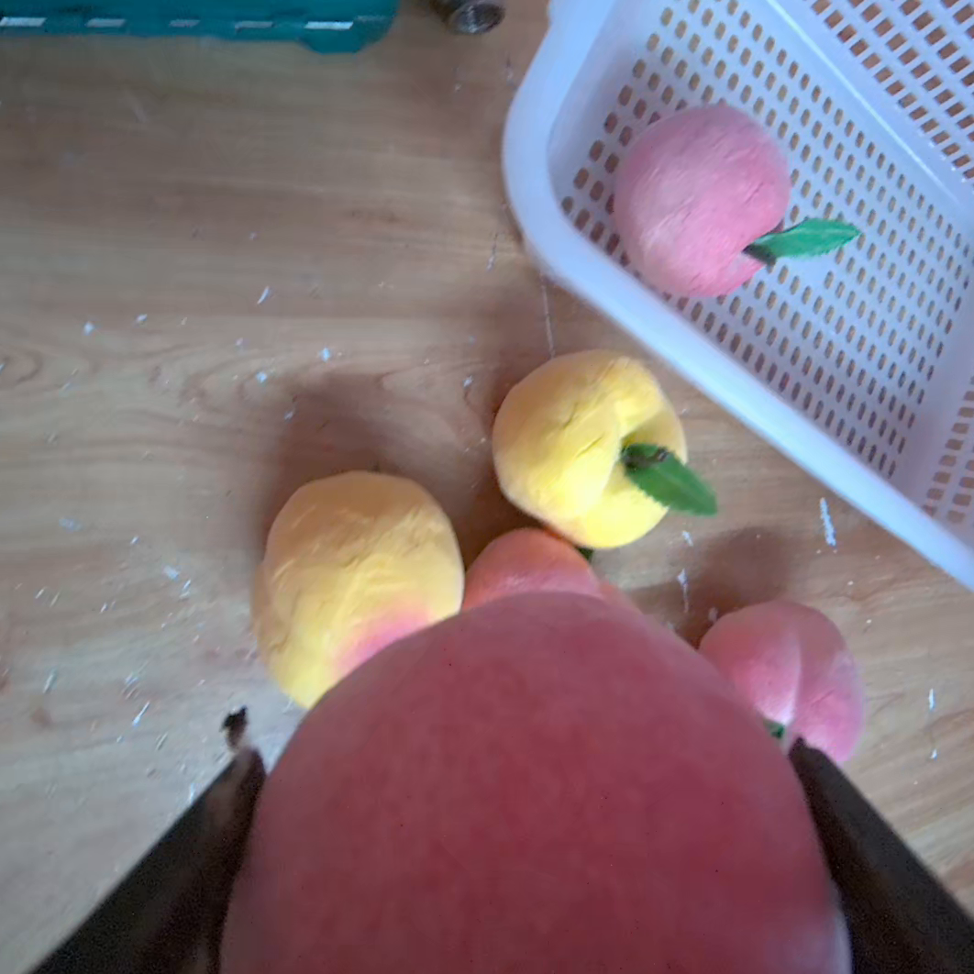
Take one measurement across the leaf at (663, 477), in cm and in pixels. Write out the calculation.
Physical size ≈ 3.8 cm
Opposite edges: (628, 446), (707, 516)
Size in pixels = √((707 − 628)² + (516 − 446)²) = 106 px
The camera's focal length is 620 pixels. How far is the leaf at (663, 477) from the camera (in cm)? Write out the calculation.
Distance from the camera = focal length × physical size / size in pixels = 620 × 3.8 / 106 = 22.2 cm
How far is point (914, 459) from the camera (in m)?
0.373
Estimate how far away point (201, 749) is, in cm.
25.0
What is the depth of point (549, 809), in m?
0.063
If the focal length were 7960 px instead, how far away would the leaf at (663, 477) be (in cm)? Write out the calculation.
Distance from the camera = focal length × physical size / size in pixels = 7960 × 3.8 / 106 = 285.4 cm
